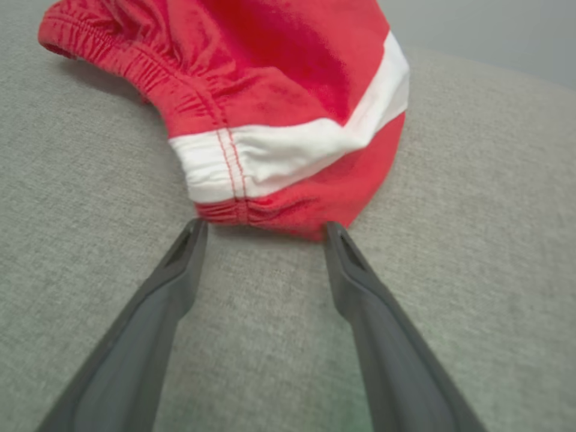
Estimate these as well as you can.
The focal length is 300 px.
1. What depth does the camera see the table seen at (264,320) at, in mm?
94
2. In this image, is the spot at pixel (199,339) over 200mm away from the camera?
No
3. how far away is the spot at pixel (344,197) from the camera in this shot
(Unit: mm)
111
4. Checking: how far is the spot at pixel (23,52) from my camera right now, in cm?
17.8
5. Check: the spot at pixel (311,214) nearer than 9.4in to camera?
Yes
